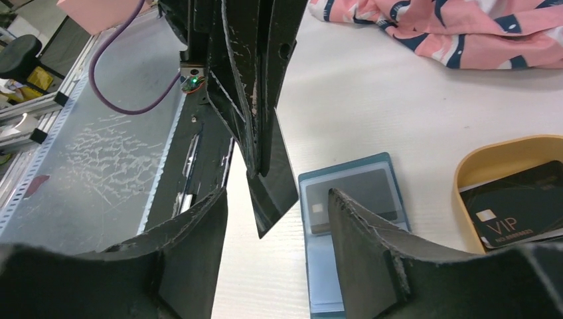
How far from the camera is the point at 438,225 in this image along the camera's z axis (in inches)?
10.22

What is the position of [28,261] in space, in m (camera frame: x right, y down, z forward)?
(-0.032, 0.013, 0.036)

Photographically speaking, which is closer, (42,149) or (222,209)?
(222,209)

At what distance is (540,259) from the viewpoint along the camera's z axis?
3.3 cm

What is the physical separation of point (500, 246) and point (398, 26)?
0.984 feet

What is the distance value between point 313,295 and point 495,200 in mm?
175

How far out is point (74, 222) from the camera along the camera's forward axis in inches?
17.88

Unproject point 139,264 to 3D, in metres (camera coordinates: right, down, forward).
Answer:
(-0.028, 0.021, 0.057)

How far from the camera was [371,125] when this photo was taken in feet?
1.105

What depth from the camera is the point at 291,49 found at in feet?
0.566

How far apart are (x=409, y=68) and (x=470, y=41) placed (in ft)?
0.245

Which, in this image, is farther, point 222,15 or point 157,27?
point 157,27

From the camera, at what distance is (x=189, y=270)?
0.087m

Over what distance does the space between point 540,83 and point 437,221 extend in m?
0.180

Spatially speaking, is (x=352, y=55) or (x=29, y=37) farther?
(x=29, y=37)

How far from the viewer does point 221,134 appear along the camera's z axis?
1.395ft

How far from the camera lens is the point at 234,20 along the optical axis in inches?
6.08
